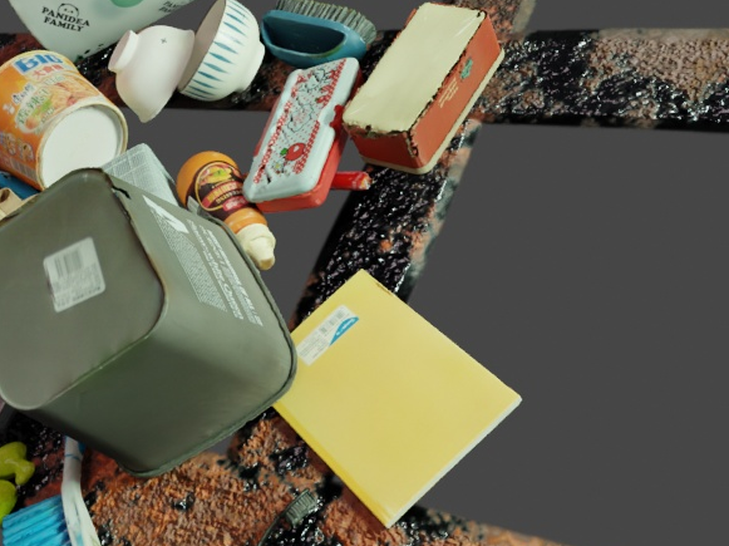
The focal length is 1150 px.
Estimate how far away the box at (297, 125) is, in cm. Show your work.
Opposite edges: (304, 68), (304, 208)
Actual span ≈ 13.8 cm
Span in the image = 208 - 68 = 140 px
Distance = focal length · actual span / span in the image = 1150 · 13.8 / 140 = 113.4 cm
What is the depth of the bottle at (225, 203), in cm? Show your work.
Opposite edges: (176, 175), (274, 259)
Actual span ≈ 12.6 cm
Span in the image = √((274 - 176)² + (259 - 175)²) = 129 px
Distance = focal length · actual span / span in the image = 1150 · 12.6 / 129 = 112.3 cm
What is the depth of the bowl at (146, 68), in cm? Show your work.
Opposite edges: (150, 26), (149, 121)
Actual span ≈ 10.7 cm
Span in the image = √((150 - 149)² + (121 - 26)²) = 95 px
Distance = focal length · actual span / span in the image = 1150 · 10.7 / 95 = 129.5 cm
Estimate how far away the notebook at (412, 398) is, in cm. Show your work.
Opposite edges: (311, 313), (456, 465)
Actual span ≈ 17.3 cm
Span in the image = √((456 - 311)² + (465 - 313)²) = 210 px
Distance = focal length · actual span / span in the image = 1150 · 17.3 / 210 = 94.7 cm
